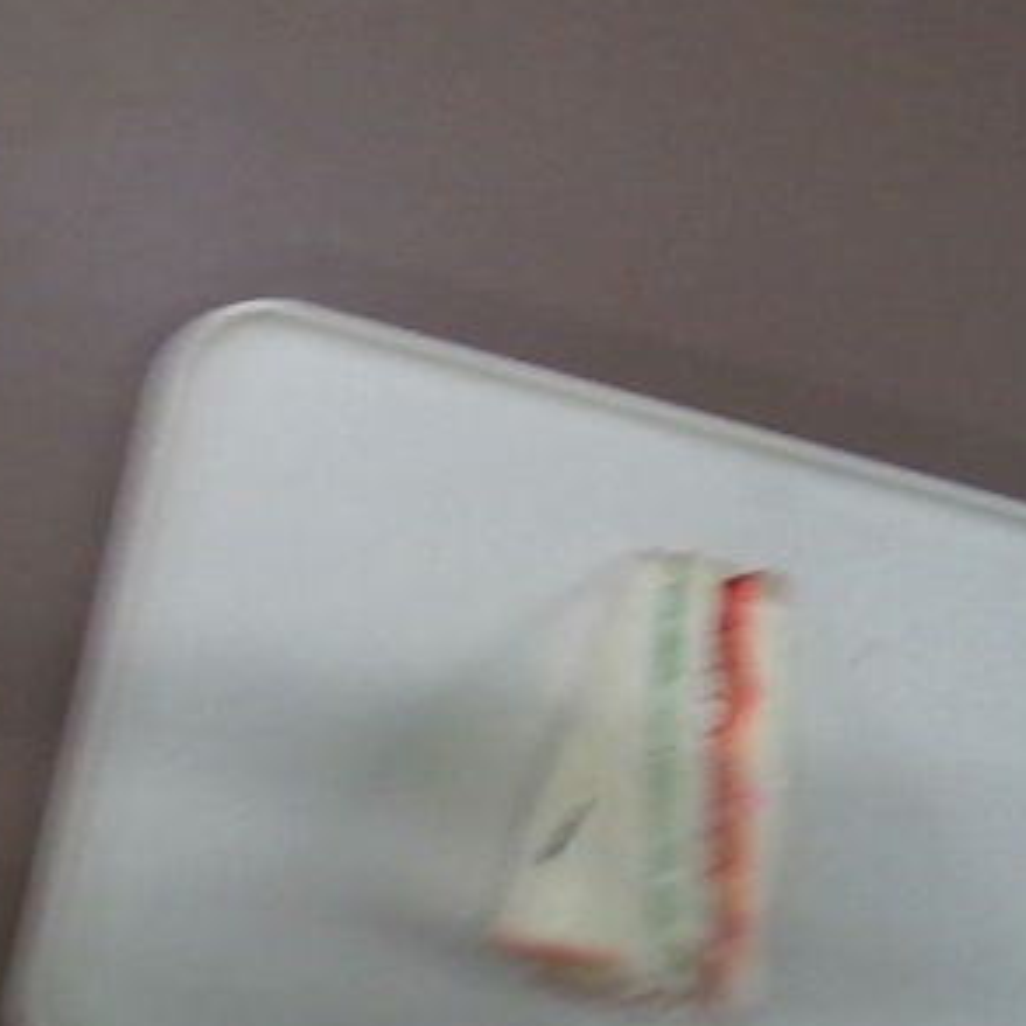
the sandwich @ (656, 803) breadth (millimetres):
78
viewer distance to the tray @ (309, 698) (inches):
17.2
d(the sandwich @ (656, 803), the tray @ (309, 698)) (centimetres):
11.9
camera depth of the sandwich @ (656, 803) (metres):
0.445
